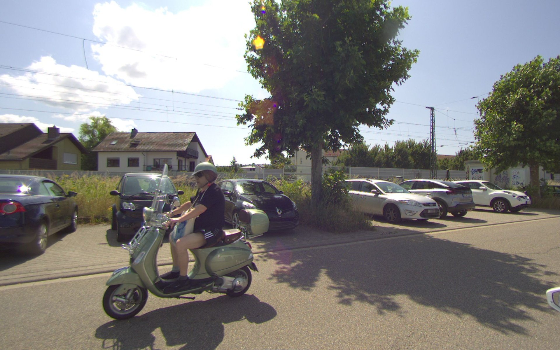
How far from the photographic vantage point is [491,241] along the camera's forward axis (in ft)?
23.4

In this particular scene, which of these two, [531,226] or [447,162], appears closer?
[531,226]

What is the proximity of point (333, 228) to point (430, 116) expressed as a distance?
142ft

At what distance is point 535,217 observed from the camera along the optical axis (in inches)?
464

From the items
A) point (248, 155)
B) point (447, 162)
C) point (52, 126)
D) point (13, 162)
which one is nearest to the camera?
point (248, 155)

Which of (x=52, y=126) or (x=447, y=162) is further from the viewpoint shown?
(x=447, y=162)

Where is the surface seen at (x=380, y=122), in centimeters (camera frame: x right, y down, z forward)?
(307, -165, 901)

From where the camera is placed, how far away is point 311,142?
26.6 feet

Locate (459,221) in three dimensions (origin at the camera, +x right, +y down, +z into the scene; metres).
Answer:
(6.24, 1.50, 10.09)

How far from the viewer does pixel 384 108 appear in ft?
26.8

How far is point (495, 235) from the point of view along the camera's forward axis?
787 centimetres

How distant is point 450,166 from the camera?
193 feet

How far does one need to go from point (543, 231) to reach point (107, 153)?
162 feet

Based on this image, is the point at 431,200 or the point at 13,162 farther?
the point at 13,162

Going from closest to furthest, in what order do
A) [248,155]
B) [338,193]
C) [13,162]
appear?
1. [338,193]
2. [248,155]
3. [13,162]

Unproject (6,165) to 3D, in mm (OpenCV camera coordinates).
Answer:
(-27901, -1136, 29058)

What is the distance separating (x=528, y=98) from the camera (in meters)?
16.8

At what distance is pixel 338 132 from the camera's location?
9.15m

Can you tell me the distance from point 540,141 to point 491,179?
782 centimetres

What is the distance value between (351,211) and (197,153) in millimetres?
45210

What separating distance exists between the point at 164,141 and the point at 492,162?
41367mm

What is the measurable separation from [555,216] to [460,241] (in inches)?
354

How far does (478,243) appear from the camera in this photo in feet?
22.4
